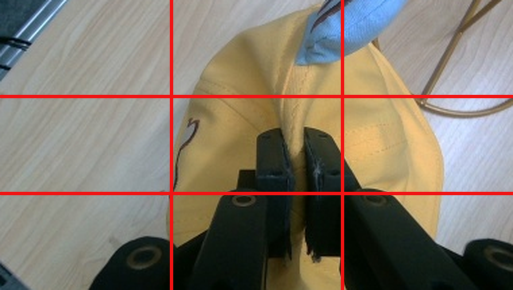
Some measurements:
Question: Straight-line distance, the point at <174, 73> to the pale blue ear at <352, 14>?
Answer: approximately 222 millimetres

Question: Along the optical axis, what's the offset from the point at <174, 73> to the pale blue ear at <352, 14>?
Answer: approximately -191 millimetres

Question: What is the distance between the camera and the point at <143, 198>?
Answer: approximately 273 millimetres

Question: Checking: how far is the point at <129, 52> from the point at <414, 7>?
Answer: approximately 277 millimetres

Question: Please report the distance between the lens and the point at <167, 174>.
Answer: approximately 274 millimetres

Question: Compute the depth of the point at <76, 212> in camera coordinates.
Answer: approximately 277 millimetres

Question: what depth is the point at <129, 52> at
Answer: approximately 291 millimetres

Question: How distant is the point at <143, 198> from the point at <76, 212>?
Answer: approximately 66 millimetres

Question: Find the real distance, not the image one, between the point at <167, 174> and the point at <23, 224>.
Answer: approximately 145 millimetres

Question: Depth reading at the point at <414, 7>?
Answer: approximately 272 millimetres

